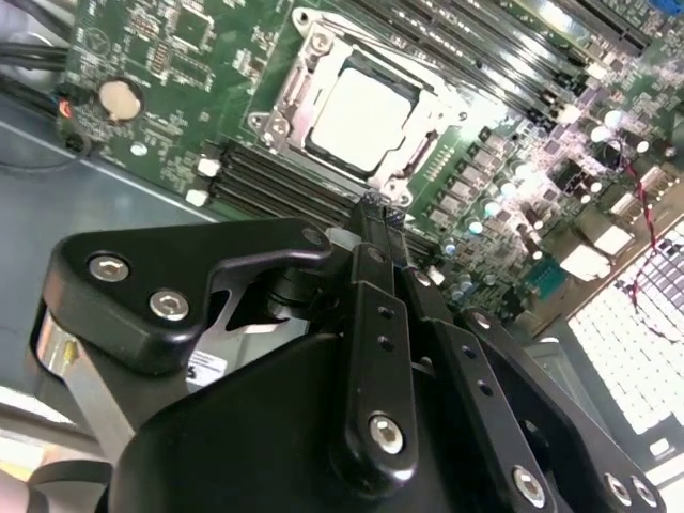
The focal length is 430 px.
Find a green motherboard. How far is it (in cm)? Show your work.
Location: (495, 117)
Edges: (105, 158), (677, 158)
Apparent span = 677 − 105 = 572 px
Actual span ≈ 31.2 cm
Distance = focal length × actual span / apparent span = 430 × 31.2 / 572 = 23.5 cm
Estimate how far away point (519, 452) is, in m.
0.07
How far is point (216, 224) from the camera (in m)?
0.10
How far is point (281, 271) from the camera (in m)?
0.11
